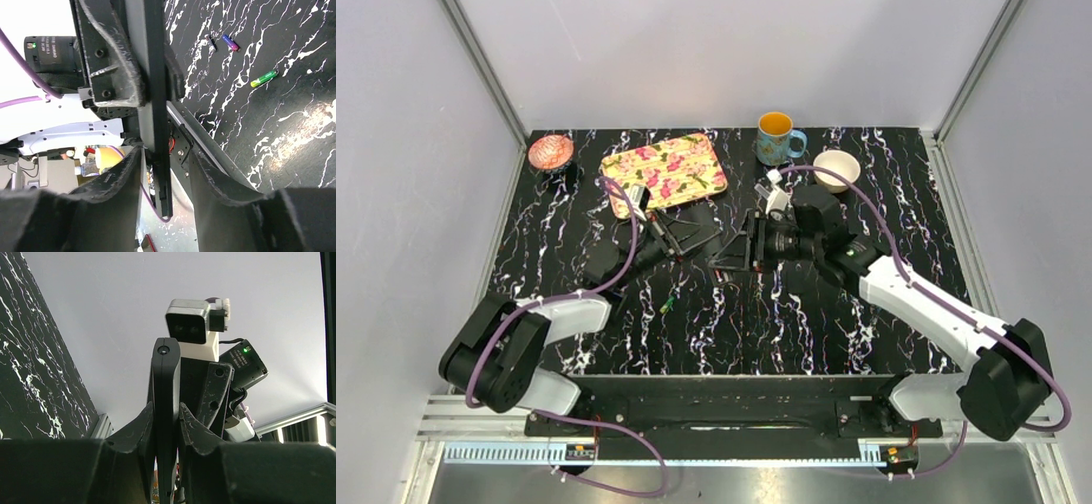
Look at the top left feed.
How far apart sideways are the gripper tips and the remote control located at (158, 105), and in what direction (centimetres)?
0.4 cm left

